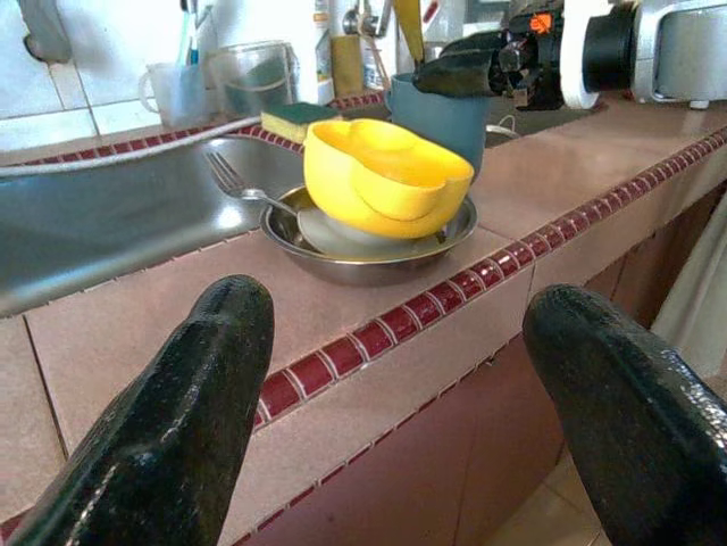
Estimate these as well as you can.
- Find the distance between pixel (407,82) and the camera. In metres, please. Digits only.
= 0.363
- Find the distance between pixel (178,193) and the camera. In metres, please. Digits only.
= 0.629
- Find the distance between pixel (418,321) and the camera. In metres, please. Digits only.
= 0.268
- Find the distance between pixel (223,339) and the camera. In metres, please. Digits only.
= 0.076
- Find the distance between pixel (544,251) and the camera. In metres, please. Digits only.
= 0.337
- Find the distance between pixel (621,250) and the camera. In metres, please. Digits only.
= 0.454
